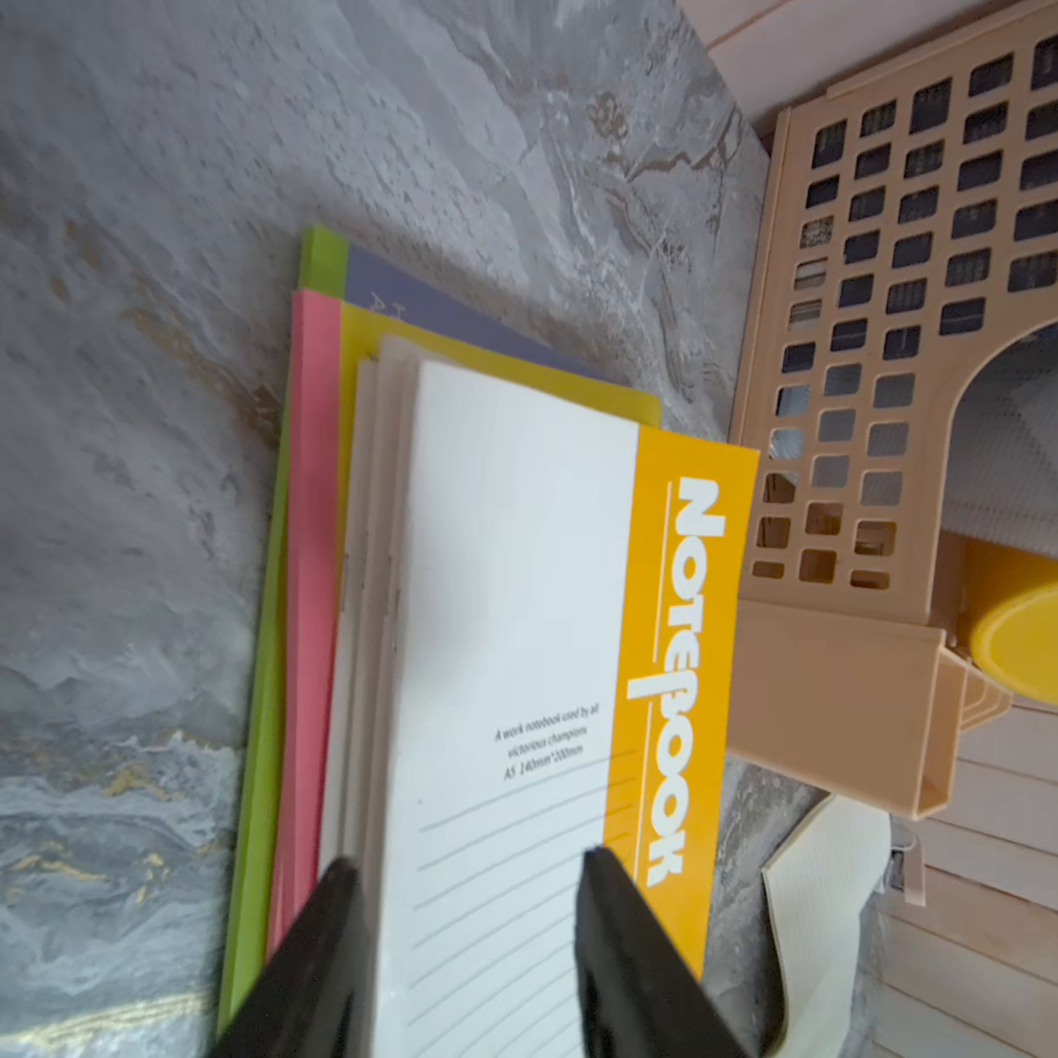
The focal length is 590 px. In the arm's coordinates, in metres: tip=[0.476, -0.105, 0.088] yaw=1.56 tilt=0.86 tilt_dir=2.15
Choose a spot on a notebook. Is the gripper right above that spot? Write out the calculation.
Notebook: at (521, 642)
Going straight down, the gripper lands at: (315, 778)
Error right in the picture ≈ 0.042 m
Error up in the picture ≈ 0.025 m
Picture right, in the arm's axes = (cos(yaw), sin(yaw)) = (cos(1.56), sin(1.56)) = (0.011, 1.000)
Picture up, in the arm's axes = (-sin(yaw), cos(yaw)) = (-1.000, 0.011)
Move = error right · picture right + error up · picture up = 0.042 · (0.011, 1.000) + 0.025 · (-1.000, 0.011) = (-0.025, 0.042) m
Goal = tip + move = (0.476, -0.105) + (-0.025, 0.042) = (0.451, -0.063) m
Length of the move = √((-0.025)² + 0.042²) = 0.049 m
Lined up (within 0.02 m)? 0.049 ≥ 0.02, so no
